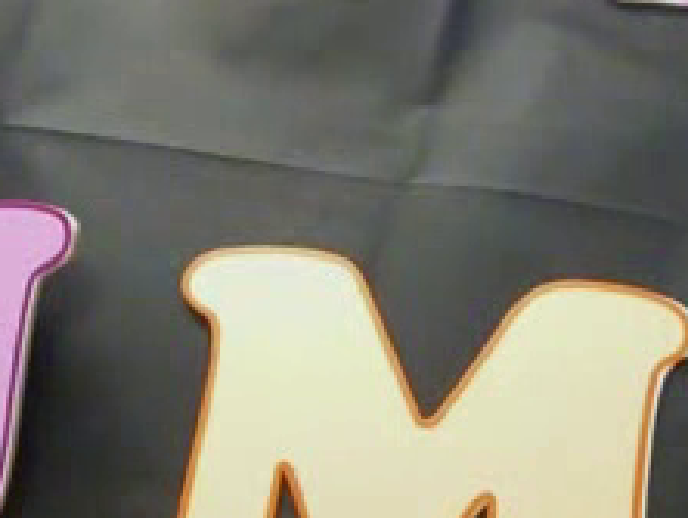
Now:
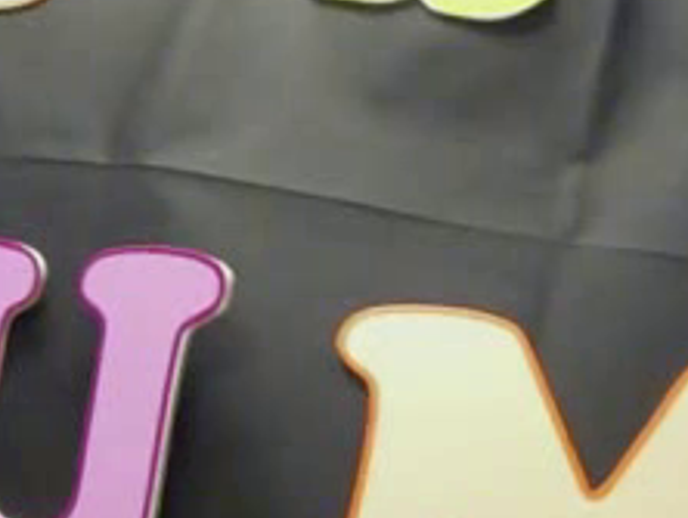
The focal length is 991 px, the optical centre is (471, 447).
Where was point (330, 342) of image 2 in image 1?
[175, 285]
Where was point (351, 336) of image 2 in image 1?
[195, 278]
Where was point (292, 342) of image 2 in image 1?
[141, 287]
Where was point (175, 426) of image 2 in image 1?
[29, 370]
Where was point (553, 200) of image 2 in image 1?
[394, 142]
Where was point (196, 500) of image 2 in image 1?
[52, 441]
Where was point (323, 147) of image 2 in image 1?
[175, 101]
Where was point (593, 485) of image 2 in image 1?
[426, 414]
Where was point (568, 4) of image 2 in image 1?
out of view
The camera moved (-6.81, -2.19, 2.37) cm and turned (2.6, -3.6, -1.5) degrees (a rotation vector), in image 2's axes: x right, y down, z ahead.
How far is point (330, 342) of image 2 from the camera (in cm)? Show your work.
Same point in image 1: (175, 285)
Lens distortion: too large to triangulate
Depth ≈ 66.5 cm
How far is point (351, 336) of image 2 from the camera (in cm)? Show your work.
Same point in image 1: (195, 278)
Lens distortion: too large to triangulate
Depth ≈ 66.6 cm
